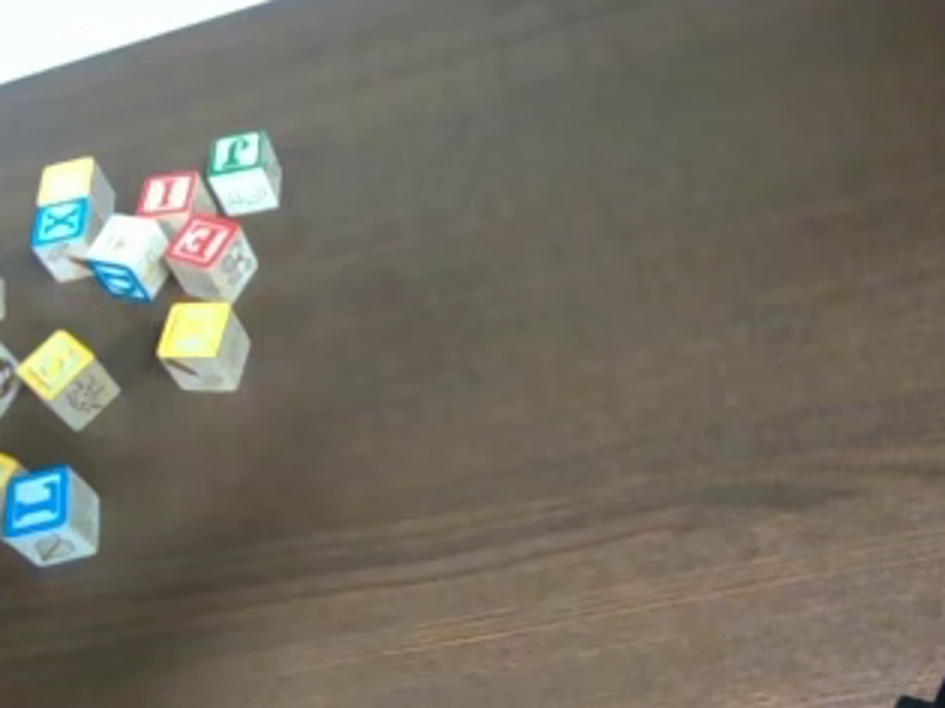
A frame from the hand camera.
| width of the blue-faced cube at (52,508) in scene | 3.9 centimetres |
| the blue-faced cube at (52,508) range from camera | 41.7 centimetres |
